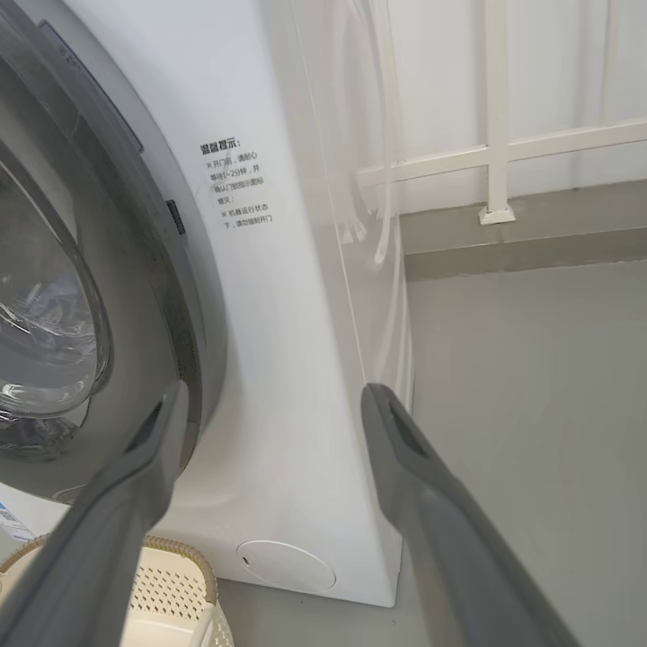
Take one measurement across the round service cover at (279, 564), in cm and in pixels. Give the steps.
Physical size ~ 9.9 cm
Edge pixels: (238, 556), (335, 576)
Size in pixels = sqrt((335 - 238)**2 + (576 - 556)**2) = 99 px
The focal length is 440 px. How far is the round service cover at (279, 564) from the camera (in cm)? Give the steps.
Depth = focal length * physical size / size in pixels = 440 * 9.9 / 99 = 44.0 cm
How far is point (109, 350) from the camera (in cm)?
27.3
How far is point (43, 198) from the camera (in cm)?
22.5
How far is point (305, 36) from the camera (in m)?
0.227
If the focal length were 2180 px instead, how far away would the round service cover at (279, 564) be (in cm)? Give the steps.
Depth = focal length * physical size / size in pixels = 2180 * 9.9 / 99 = 218.0 cm
